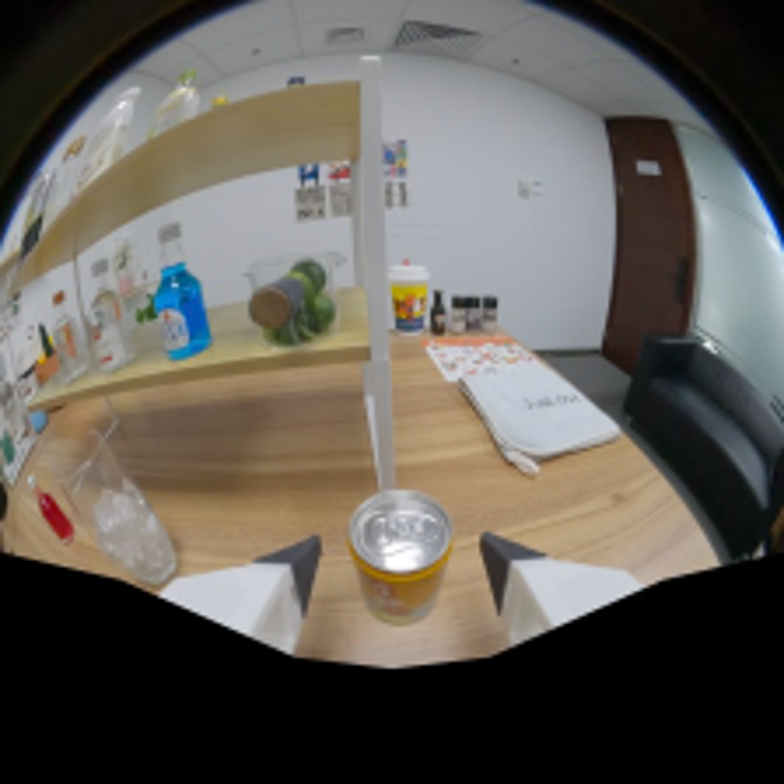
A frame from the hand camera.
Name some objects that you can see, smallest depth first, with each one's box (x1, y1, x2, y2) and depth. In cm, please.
1. bowl of green limes: [245, 252, 343, 350], 12.6 cm
2. yellow beverage can: [350, 490, 452, 626], 13.7 cm
3. blue liquid bottle: [154, 224, 214, 360], 16.2 cm
4. wooden shelf: [28, 287, 371, 410], 19.0 cm

